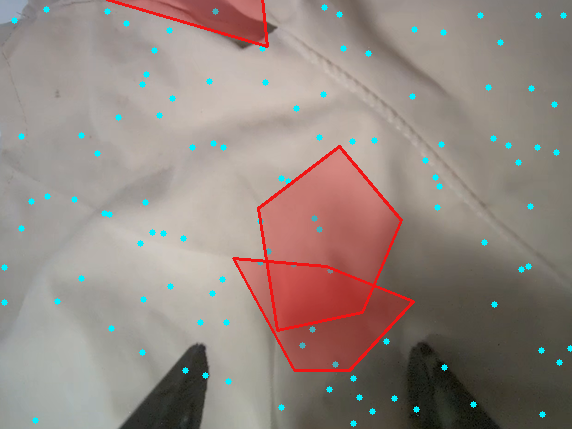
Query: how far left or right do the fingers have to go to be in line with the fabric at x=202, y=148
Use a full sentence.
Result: The TCP must translate sideways to align with the fabric at x=202, y=148, by 1.7 inches left.
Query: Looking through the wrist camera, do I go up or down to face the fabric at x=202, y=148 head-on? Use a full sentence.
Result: From the wrist cam's viewpoint, getting the tool on the fabric at x=202, y=148 means going up.
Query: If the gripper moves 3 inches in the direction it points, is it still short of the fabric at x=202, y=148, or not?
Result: no
